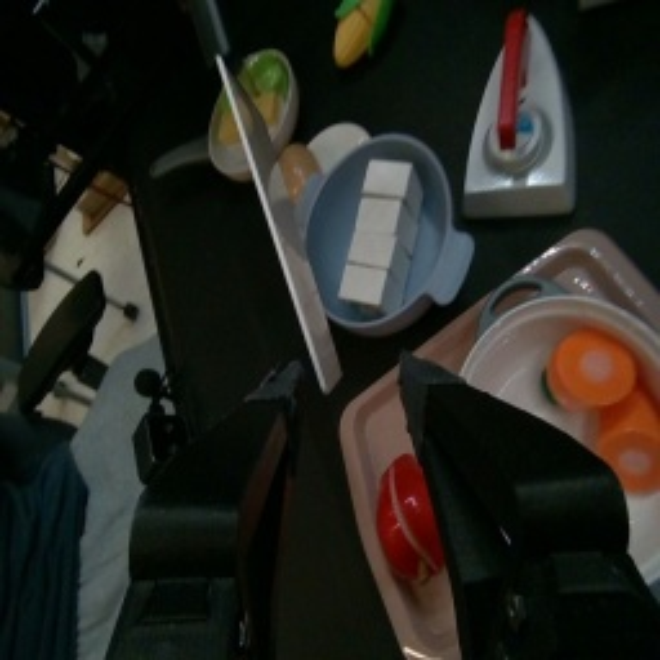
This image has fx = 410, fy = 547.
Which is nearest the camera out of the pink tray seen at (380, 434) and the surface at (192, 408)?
The pink tray seen at (380, 434) is closer to the camera.

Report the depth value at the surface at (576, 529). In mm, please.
The depth is 71 mm.

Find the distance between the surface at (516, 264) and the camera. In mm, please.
About 292 mm from the camera.

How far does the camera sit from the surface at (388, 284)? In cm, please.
Depth: 29.3 cm.

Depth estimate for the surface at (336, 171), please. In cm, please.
Depth: 32.0 cm.

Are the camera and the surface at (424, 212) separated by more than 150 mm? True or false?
true

